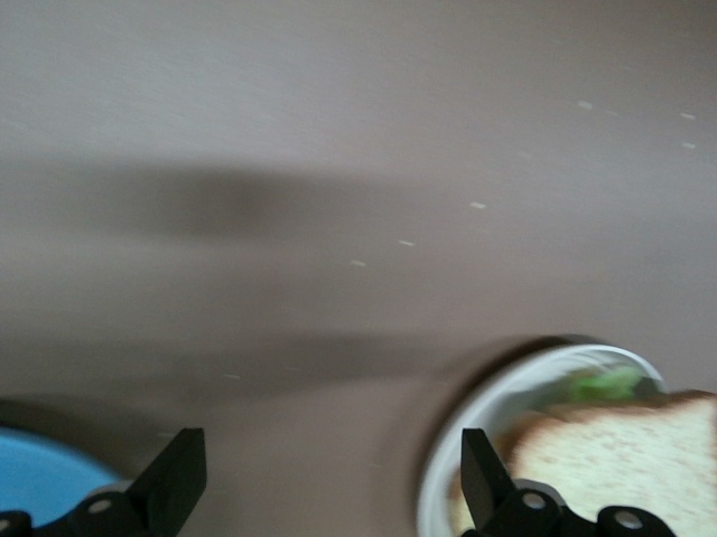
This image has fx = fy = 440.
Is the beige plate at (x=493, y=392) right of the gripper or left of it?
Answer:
right
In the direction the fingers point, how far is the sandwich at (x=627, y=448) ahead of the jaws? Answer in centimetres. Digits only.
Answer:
10
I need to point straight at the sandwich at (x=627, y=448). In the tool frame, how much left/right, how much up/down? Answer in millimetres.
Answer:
right by 173 and down by 54
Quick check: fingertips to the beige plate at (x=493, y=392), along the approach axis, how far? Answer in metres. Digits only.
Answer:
0.12
